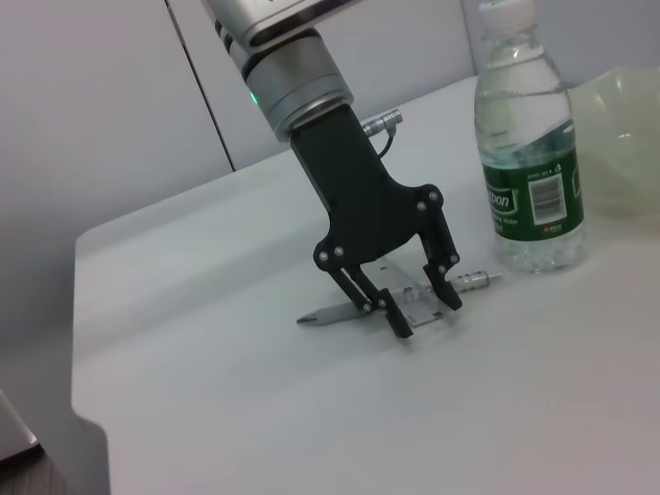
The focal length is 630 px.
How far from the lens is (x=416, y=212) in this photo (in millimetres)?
370

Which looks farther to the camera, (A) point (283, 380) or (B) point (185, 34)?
(B) point (185, 34)

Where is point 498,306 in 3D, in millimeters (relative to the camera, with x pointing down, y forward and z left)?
(39, 416, -111)

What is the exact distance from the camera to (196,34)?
0.788 metres

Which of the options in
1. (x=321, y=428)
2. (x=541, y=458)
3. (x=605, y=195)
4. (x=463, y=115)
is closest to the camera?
(x=541, y=458)

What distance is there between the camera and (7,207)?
78.0 cm

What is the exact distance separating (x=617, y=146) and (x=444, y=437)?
14.15 inches

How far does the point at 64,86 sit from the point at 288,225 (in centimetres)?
33.9

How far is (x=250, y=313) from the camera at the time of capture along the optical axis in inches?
19.66

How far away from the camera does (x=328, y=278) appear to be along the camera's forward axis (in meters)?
0.515

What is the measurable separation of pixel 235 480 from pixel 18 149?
0.577 meters

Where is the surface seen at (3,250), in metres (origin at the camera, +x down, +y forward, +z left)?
(0.003, 0.797, 0.405)

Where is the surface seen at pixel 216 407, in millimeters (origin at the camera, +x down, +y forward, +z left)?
(103, 406, 72)

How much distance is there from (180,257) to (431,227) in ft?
1.104

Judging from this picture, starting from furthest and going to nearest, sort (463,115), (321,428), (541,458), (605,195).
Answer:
(463,115)
(605,195)
(321,428)
(541,458)

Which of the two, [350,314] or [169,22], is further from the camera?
[169,22]

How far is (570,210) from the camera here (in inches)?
16.17

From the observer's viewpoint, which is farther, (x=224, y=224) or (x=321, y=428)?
(x=224, y=224)

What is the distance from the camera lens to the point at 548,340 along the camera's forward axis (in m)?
0.371

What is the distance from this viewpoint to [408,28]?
2.860ft

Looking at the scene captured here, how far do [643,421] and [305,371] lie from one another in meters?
0.199

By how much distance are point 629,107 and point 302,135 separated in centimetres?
35.6

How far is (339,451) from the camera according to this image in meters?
0.341
